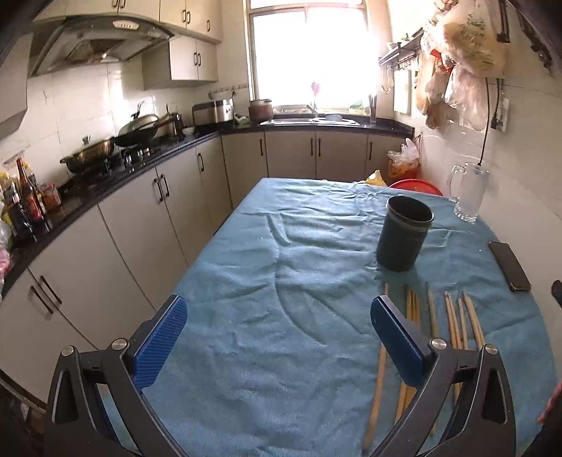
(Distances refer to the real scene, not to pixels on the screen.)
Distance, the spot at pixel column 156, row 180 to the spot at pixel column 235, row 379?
1039mm
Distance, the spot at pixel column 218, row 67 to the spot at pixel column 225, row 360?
2348mm
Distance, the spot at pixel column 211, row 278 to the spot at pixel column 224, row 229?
141mm
